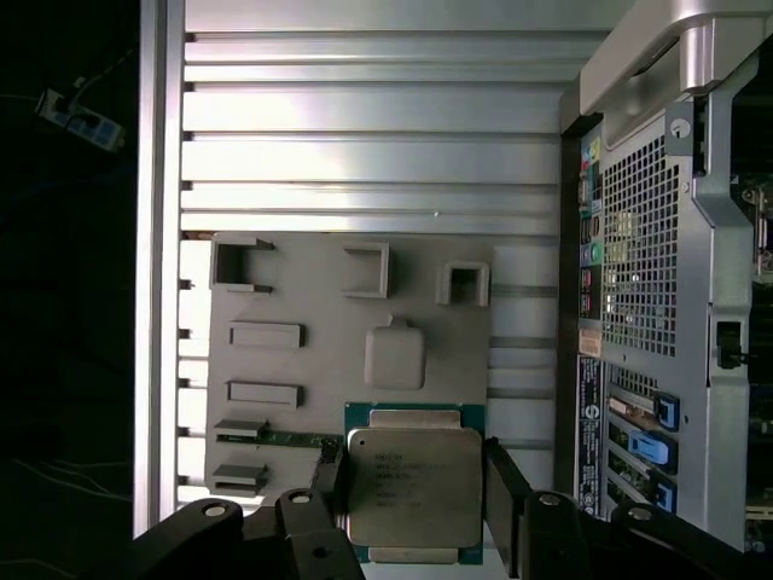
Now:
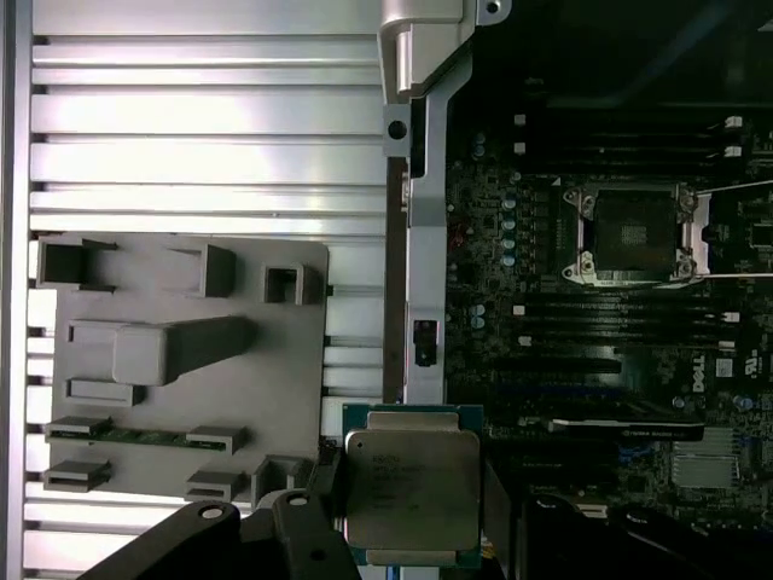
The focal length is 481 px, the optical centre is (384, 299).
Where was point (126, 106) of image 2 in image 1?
[280, 103]
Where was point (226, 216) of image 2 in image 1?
[386, 215]
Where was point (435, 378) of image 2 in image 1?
[739, 381]
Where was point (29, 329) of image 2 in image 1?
[179, 330]
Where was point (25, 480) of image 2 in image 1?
[177, 483]
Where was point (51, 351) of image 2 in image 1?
[203, 353]
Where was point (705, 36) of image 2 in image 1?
out of view
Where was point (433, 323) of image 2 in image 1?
[737, 324]
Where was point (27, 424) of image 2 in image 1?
[177, 427]
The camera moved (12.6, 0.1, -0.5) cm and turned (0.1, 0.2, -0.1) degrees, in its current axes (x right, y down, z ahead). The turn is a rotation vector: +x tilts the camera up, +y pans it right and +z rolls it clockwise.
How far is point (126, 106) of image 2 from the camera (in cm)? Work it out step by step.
Match in image 1: (280, 103)
Lens distortion: small
Corrected for the turn = (280, 103) rotated by (-0.1, -0.2, 0.1) degrees = (279, 104)
Shift in x = 279 − 126 = 153 px
Pixels from centre = 279 − 384 = -105 px
Depth = (focal length × move right − pixels from centre × move ahead) ÷ shift = (481 × 12.6 − (-105) × (-0.5)) ÷ 153 = (6060.6 − 52.5) ÷ 153 = 6008.1 ÷ 153 = 39.3 cm
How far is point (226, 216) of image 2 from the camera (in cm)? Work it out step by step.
Match in image 1: (386, 215)
Lens distortion: small
Corrected for the turn = (386, 215) rotated by (-0.1, -0.2, 0.1) degrees = (384, 216)
Shift in x = 384 − 226 = 158 px
Pixels from centre = 384 − 384 = 0 px
Depth = (focal length × move right − pixels from centre × move ahead) ÷ shift = (481 × 12.6 − 0 × (-0.5)) ÷ 158 = (6060.6 − 0) ÷ 158 = 6060.6 ÷ 158 = 38.4 cm
